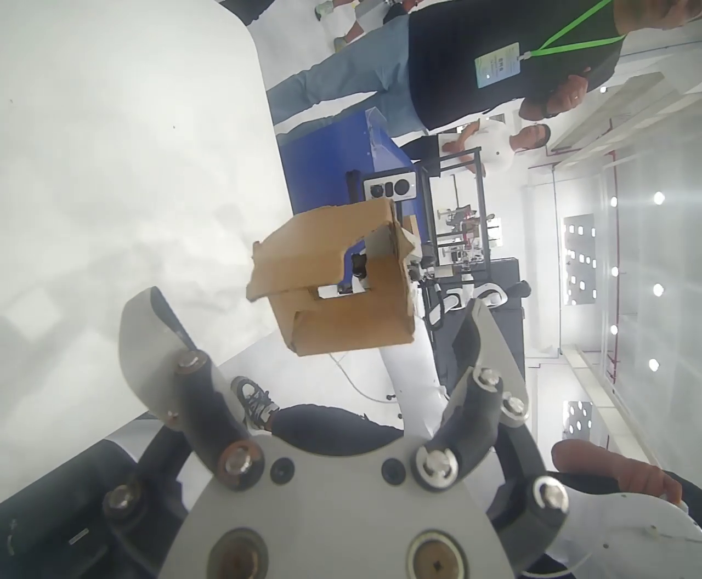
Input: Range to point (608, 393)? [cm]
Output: 474.4 cm
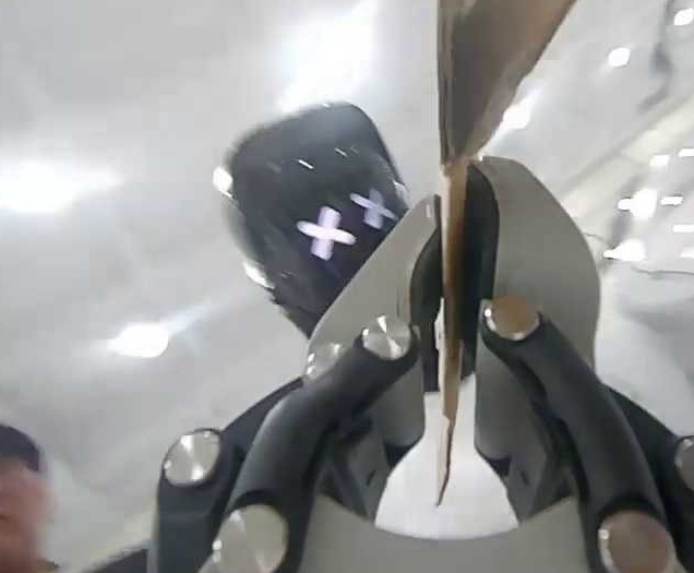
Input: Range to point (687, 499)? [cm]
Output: 6.2 cm
